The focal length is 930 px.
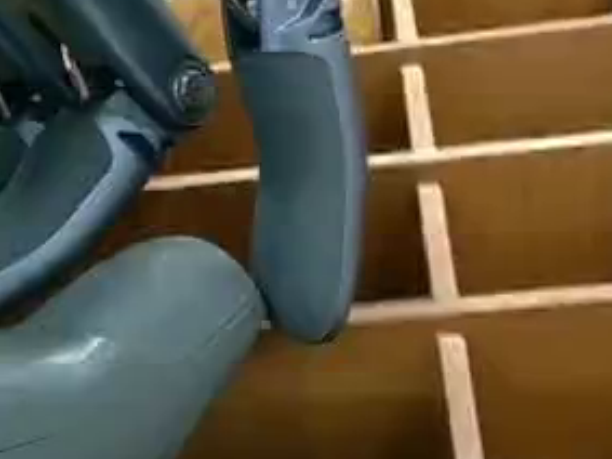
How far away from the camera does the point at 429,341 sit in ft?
0.426

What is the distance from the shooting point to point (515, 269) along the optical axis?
15.1cm

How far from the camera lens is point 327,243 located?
12.4 centimetres

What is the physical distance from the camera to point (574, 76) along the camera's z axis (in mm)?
158

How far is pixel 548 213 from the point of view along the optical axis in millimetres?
145

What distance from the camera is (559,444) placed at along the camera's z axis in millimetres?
139

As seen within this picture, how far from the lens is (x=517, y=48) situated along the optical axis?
6.12 inches

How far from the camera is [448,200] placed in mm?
145

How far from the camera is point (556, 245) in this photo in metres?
0.148
